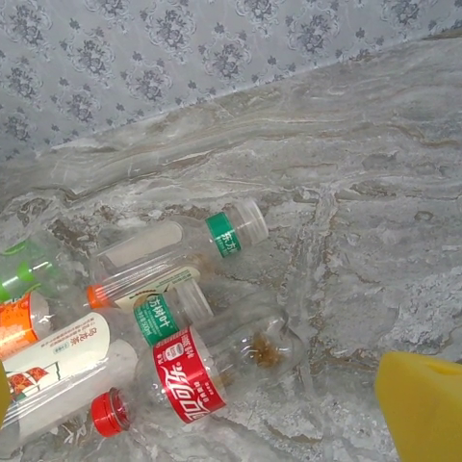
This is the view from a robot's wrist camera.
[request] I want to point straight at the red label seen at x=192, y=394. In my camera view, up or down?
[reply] Go down to aim at the red label seen at x=192, y=394.
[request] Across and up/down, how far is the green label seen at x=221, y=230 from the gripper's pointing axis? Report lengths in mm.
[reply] The sideways and vertical offset from the gripper's axis to the green label seen at x=221, y=230 is 29 millimetres to the right and 67 millimetres down.
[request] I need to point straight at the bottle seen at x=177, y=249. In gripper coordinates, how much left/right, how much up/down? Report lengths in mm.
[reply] The in-plane displacement from the gripper axis to the bottle seen at x=177, y=249 amounts to 9 millimetres to the left and 86 millimetres down.
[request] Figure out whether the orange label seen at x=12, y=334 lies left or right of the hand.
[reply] Easy: left.
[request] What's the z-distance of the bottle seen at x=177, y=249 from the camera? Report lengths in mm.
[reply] Roughly 337 millimetres.
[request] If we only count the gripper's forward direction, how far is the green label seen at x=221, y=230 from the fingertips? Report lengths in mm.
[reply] 228 millimetres more.
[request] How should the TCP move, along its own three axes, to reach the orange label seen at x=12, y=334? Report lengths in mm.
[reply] Using the gripper's own axes, the move from the fingertips to the orange label seen at x=12, y=334 is 158 millimetres to the left, 154 millimetres down and 195 millimetres forward.
